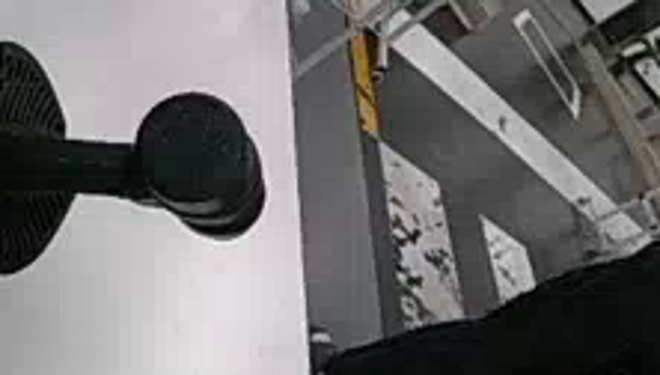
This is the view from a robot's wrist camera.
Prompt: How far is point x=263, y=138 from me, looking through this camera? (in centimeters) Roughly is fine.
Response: Somewhere near 65 cm.

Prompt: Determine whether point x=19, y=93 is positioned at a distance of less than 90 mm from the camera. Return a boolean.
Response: False

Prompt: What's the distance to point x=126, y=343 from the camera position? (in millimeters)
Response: It's roughly 417 mm from the lens.

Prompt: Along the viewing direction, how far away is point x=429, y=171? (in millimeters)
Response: Roughly 2881 mm.

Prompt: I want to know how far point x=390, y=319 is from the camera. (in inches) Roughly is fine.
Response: Point x=390, y=319 sits about 82 in away.

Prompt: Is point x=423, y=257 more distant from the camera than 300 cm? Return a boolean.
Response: False

